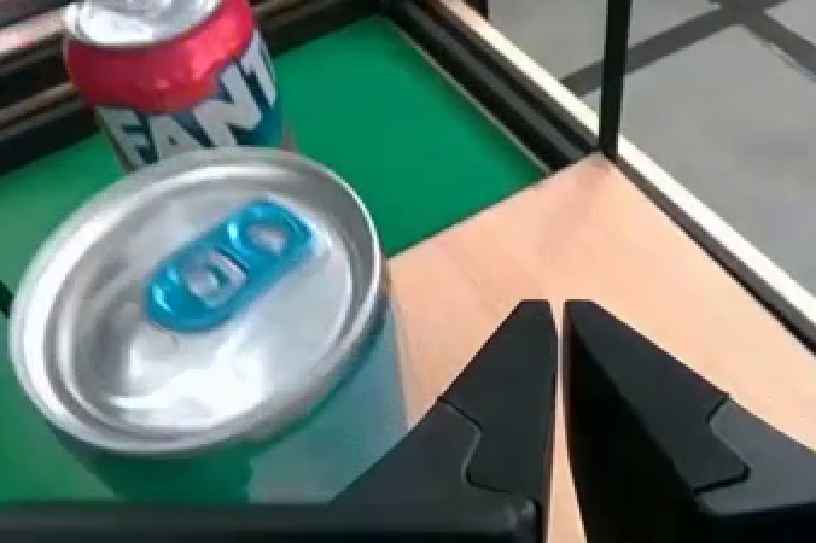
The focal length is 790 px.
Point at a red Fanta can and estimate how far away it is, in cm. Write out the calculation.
Location: (175, 54)
Opposite edges: (85, 102), (266, 43)
Span in pixels = √((266 - 85)² + (102 - 43)²) = 190 px
Physical span ≈ 6.3 cm
Depth = focal length · physical span / span in pixels = 790 · 6.3 / 190 = 26.2 cm
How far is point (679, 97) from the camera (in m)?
1.622
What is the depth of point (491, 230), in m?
0.286
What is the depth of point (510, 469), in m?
0.062
